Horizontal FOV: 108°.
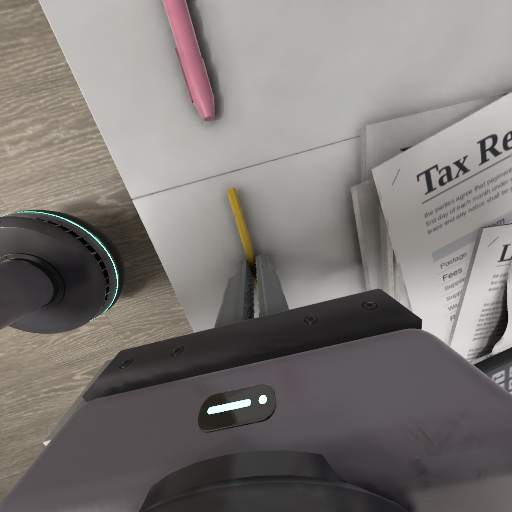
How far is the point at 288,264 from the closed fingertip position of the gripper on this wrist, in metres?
0.039

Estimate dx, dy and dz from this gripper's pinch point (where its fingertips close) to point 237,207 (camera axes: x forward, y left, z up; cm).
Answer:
(-2.5, 1.5, 5.4)

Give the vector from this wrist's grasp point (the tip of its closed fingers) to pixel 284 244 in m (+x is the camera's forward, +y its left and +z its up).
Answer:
(0.006, -0.031, 0.024)

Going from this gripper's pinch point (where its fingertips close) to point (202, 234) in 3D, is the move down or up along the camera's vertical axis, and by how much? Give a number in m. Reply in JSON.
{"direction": "up", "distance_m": 0.033}

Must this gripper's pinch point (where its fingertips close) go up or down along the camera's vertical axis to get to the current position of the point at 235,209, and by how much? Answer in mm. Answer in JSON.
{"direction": "up", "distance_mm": 53}

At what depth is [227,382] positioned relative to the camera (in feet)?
0.165

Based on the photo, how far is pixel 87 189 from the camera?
29.77 inches

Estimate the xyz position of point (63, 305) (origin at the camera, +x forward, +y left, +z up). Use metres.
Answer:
(0.615, 0.645, -0.166)

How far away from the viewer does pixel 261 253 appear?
0.191 m

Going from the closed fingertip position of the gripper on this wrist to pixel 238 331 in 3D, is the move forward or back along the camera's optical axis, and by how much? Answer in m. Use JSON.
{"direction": "back", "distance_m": 0.116}

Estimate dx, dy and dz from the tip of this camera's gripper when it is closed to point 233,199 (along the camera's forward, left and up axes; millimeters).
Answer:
(-27, 18, 61)

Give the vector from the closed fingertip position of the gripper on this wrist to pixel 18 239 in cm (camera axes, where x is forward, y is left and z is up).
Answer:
(35.6, 69.8, 6.1)

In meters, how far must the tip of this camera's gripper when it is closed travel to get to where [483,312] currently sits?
0.242

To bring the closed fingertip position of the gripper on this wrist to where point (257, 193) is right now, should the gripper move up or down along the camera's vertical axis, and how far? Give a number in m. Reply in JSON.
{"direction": "up", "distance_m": 0.071}

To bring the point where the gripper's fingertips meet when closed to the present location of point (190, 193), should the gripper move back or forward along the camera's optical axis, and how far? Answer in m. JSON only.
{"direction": "back", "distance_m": 0.019}

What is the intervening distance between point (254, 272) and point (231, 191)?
7.8 centimetres

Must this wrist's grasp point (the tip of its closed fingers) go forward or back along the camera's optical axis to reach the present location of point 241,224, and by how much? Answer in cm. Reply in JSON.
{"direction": "back", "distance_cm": 2.0}

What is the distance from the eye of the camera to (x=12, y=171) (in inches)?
27.89
